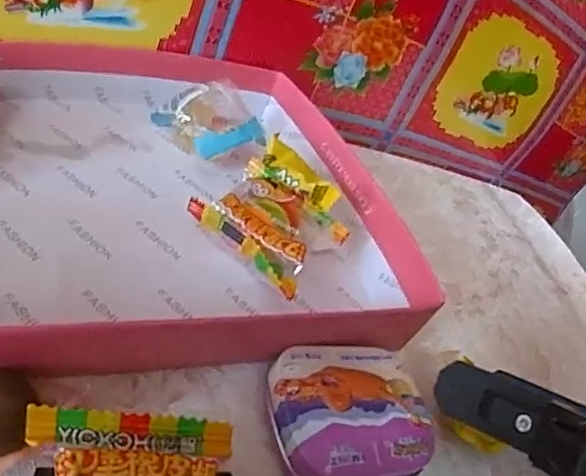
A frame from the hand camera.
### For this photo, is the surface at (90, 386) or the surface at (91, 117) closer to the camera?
the surface at (90, 386)

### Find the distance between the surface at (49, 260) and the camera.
roughly 16.2 cm

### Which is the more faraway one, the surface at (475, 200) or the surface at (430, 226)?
the surface at (475, 200)

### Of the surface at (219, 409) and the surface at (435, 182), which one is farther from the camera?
the surface at (435, 182)

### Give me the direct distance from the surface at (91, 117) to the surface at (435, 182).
roughly 23.6 cm

